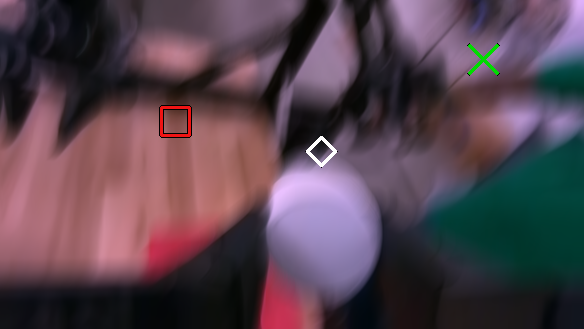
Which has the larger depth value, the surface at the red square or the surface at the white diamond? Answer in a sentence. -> For the surface at the red square versus the surface at the white diamond, the deeper object is the surface at the white diamond.
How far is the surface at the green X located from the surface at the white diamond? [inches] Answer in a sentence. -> A string stretched from the surface at the green X to the surface at the white diamond would measure 107.6 inches.
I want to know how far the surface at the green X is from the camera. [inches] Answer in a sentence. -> From the viewpoint of this photo, the surface at the green X is 108.9 inches away.
